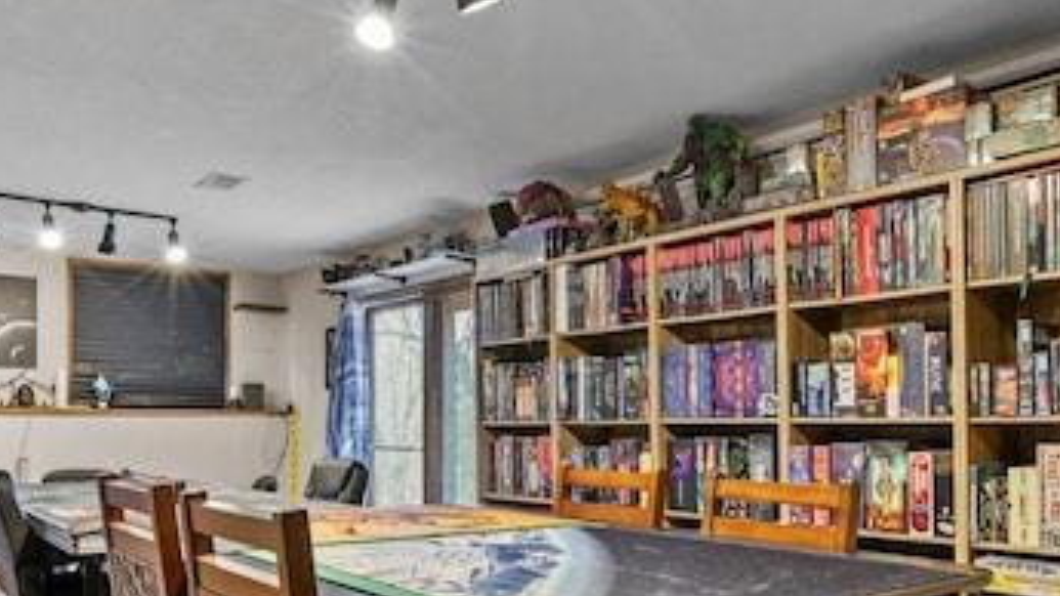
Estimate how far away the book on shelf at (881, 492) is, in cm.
298.3
